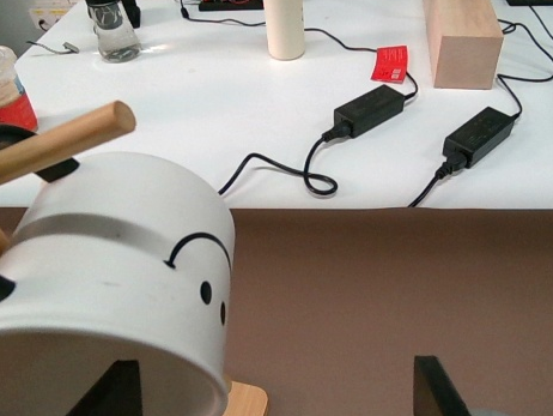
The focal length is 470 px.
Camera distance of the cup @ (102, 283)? 14.8 centimeters.
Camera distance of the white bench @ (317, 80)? 78.7 centimeters.
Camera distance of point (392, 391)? 40.3 centimeters.
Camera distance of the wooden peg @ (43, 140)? 14.3 centimeters.
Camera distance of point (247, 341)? 45.2 centimeters.
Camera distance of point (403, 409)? 39.2 centimeters.
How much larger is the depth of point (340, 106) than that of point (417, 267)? 19.0 centimeters.
